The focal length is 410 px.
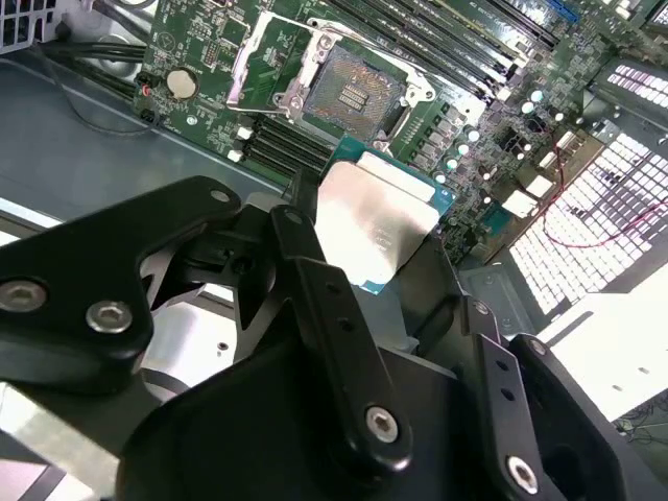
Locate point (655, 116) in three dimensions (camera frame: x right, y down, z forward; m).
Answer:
(0.183, -0.075, 0.232)

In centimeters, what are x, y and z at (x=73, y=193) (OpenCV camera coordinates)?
(-13.7, -2.9, 21.6)

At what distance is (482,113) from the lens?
0.305 meters

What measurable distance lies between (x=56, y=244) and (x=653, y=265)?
10.32 inches

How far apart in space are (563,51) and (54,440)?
33.7 centimetres

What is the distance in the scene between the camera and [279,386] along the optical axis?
69 millimetres

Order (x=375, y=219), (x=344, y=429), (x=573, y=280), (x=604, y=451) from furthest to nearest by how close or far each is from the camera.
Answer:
1. (x=573, y=280)
2. (x=375, y=219)
3. (x=604, y=451)
4. (x=344, y=429)

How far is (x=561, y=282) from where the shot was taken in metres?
0.269

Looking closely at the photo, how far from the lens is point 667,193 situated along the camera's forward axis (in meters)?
0.229

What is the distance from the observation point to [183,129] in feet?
1.045

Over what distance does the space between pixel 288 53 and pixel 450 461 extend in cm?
28.0

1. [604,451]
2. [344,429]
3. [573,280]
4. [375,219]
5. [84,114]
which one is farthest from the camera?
[84,114]

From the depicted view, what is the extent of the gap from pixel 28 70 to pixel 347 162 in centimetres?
28.1

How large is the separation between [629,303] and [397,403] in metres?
0.220

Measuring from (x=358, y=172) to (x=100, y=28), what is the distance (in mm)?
268

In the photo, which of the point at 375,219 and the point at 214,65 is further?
the point at 214,65

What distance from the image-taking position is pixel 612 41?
268 millimetres

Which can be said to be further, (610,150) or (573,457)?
(610,150)

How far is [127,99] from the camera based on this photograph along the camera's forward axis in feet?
1.046

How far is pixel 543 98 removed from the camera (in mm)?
296

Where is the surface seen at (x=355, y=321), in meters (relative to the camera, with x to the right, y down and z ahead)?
(0.004, 0.014, 0.081)

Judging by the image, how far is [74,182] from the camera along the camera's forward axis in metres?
0.225

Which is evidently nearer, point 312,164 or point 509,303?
point 509,303
